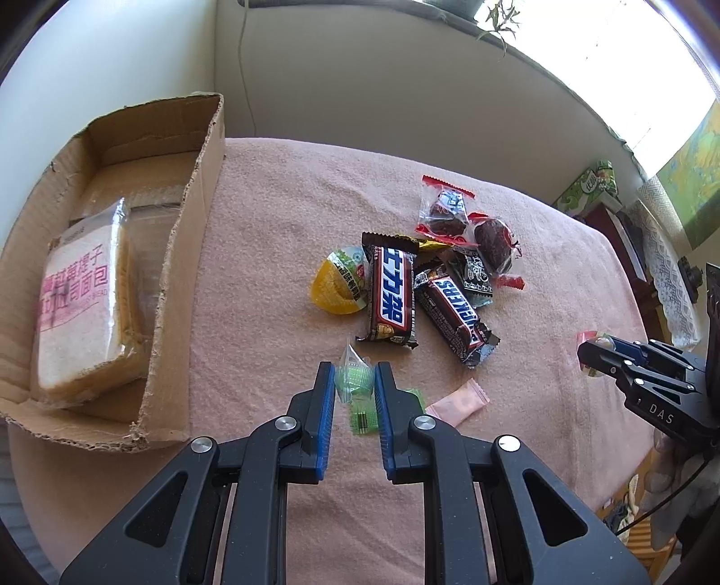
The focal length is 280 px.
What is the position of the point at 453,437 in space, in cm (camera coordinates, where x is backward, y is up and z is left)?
(-7.0, -4.0, -2.8)

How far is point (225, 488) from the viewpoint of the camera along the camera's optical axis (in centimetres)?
6.2

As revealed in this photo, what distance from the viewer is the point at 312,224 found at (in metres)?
0.21

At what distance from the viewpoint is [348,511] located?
0.412ft

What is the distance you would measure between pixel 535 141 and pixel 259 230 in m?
0.87

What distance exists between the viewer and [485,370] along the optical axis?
193 millimetres

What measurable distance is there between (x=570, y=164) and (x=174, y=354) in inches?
44.25

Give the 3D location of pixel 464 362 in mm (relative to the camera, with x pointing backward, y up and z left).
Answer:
(-178, -45, -75)

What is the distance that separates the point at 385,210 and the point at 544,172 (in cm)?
87.7

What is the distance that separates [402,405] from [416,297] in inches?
4.63

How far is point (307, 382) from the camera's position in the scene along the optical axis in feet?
0.53

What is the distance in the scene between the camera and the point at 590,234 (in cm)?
34.3

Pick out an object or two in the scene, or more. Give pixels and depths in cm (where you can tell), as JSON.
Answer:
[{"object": "open cardboard box", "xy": [189, 216], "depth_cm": 13.2}, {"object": "pink candy", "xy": [458, 402], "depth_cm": 17.3}, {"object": "flat green candy", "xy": [366, 416], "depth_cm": 11.5}, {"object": "yellow jelly cup", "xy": [336, 281], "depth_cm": 17.2}, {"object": "small clear-wrapped green candy", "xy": [353, 377]}]

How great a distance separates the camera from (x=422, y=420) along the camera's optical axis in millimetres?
79

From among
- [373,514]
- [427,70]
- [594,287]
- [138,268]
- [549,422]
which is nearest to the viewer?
[373,514]

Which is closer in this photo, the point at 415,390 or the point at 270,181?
the point at 415,390

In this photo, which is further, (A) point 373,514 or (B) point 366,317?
(B) point 366,317

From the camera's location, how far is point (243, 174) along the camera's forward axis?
226 millimetres
